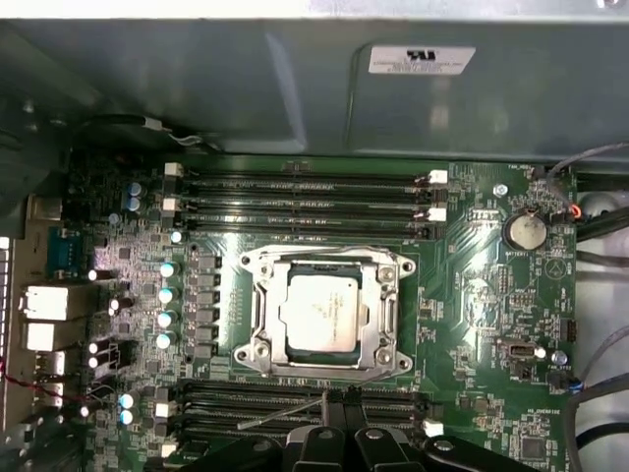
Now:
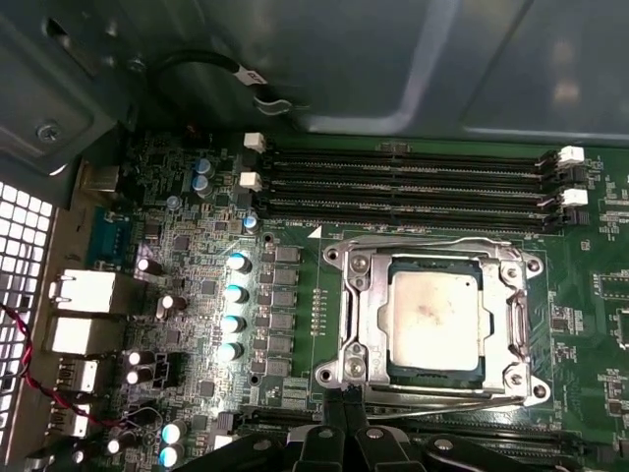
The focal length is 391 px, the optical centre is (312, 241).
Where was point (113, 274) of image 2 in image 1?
[66, 289]
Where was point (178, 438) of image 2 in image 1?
[132, 403]
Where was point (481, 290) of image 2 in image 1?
[360, 289]
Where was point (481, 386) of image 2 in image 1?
[357, 363]
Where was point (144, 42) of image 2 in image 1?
[60, 111]
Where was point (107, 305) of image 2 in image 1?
[64, 314]
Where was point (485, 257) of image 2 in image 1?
[367, 261]
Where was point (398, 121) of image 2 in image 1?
[296, 145]
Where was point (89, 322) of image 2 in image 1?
[52, 326]
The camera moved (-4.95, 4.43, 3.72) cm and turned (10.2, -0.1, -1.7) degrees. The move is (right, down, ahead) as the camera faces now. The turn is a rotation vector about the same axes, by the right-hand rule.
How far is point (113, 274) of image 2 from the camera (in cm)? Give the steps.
Match in image 1: (66, 289)
Lens distortion: small
Corrected for the turn = (66, 289) rotated by (-10.2, 0.1, 1.7) degrees = (55, 354)
Parallax in y = 354 − 274 = 80 px
Pixels from centre = 354 − 241 = 113 px
Depth = (focal length × move down − pixels from centre × move ahead) ÷ parallax = (391 × 4.43 − 113 × 3.72) ÷ 80 = (1732.13 − 420.36) ÷ 80 = 1311.77 ÷ 80 = 16.4 cm
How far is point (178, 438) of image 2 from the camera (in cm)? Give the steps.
Match in image 1: (132, 403)
Lens distortion: small
Corrected for the turn = (132, 403) rotated by (-10.2, 0.1, 1.7) degrees = (109, 486)
Parallax in x = 109 − 178 = -69 px
Pixels from centre = 109 − 312 = -203 px
Depth = (focal length × move right − pixels from centre × move ahead) ÷ parallax = (391 × (-4.95) − (-203) × 3.72) ÷ (-69) = (-1935.45 − (-755.16)) ÷ (-69) = -1180.29 ÷ (-69) = 17.1 cm
